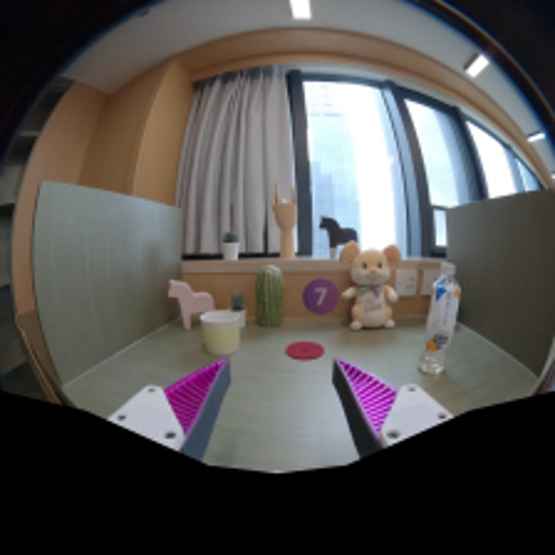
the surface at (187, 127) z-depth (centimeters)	102.9
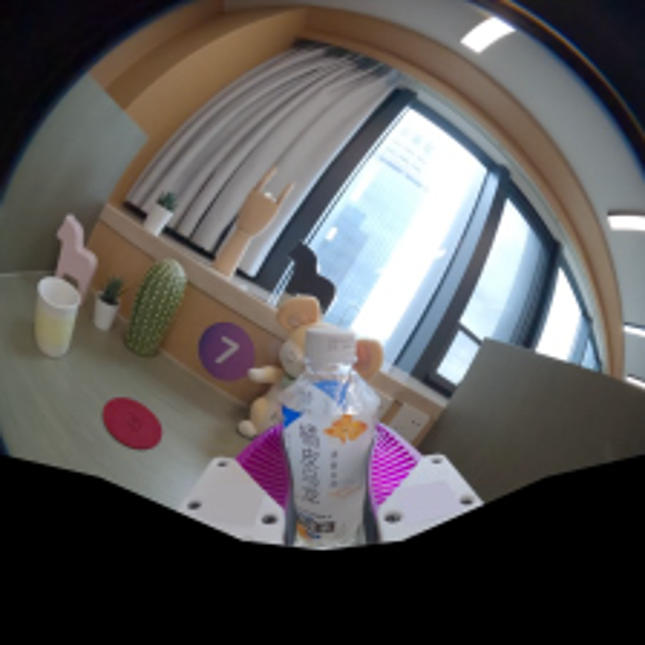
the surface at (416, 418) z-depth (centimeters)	52.0
